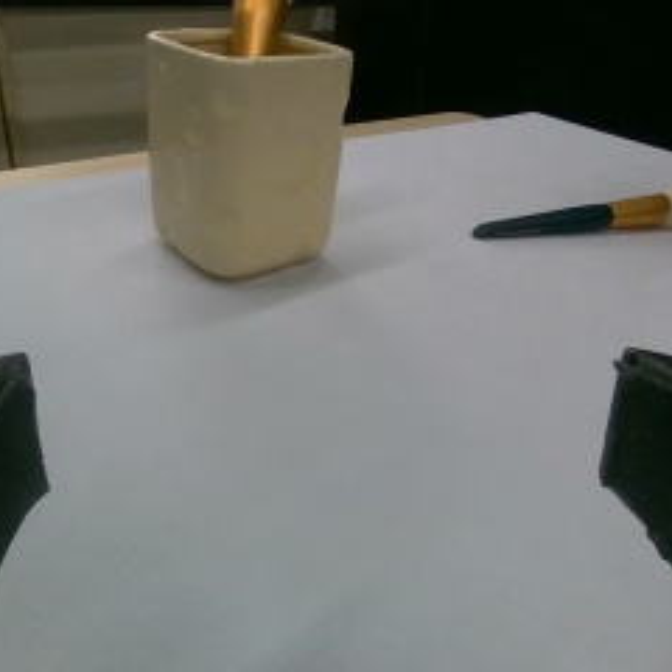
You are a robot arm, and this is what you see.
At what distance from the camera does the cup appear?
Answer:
~10.7 in.
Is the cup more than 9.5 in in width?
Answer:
No.
